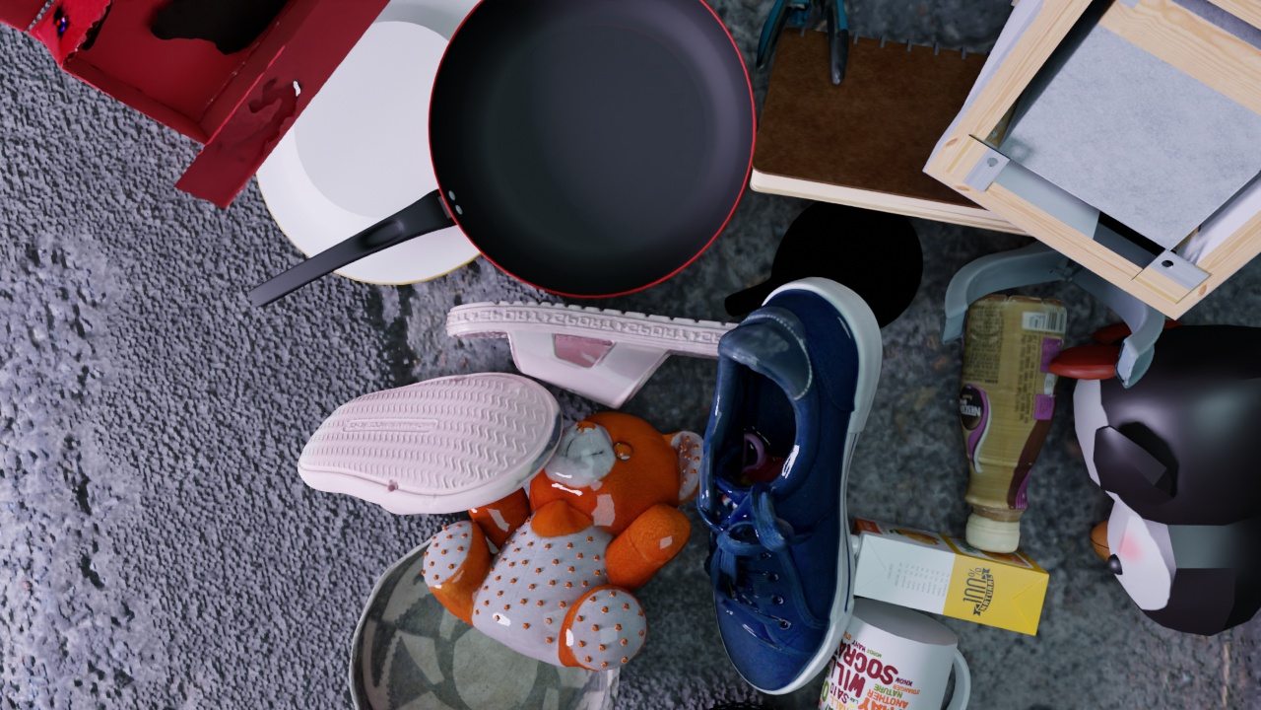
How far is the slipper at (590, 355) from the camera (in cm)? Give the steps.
Edge pixels: (446, 327), (716, 357)
Real size parallel to the image plane ≈ 18.3 cm
Apparent size = sqrt((716 - 446)^2 + (357 - 327)^2) = 272 px
Focal length ≈ 900 px
Distance = focal length * real size / apparent size = 900 * 18.3 / 272 = 60.6 cm
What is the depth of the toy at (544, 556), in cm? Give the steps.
Edge pixels: (621, 412), (517, 653)
Real size parallel to the image plane ≈ 16.8 cm
Apparent size = sqrt((621 - 517)^2 + (653 - 412)^2) = 262 px
Distance = focal length * real size / apparent size = 900 * 16.8 / 262 = 57.7 cm
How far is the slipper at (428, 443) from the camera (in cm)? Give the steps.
Edge pixels: (297, 465), (560, 431)
Real size parallel to the image plane ≈ 17.9 cm
Apparent size = sqrt((560 - 297)^2 + (465 - 431)^2) = 265 px
Distance = focal length * real size / apparent size = 900 * 17.9 / 265 = 60.8 cm
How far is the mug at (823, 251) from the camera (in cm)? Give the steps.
Edge pixels: (726, 297), (906, 308)
Real size parallel to the image plane ≈ 11.7 cm
Apparent size = sqrt((906 - 726)^2 + (308 - 297)^2) = 180 px
Distance = focal length * real size / apparent size = 900 * 11.7 / 180 = 58.5 cm
